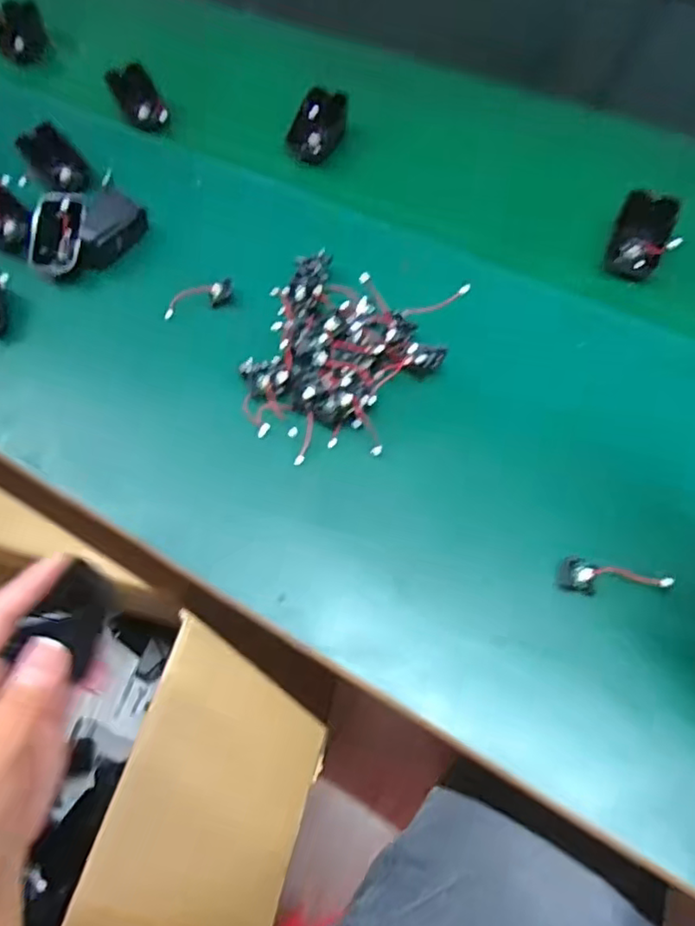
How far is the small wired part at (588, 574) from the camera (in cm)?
39.9
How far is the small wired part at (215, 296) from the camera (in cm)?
53.0
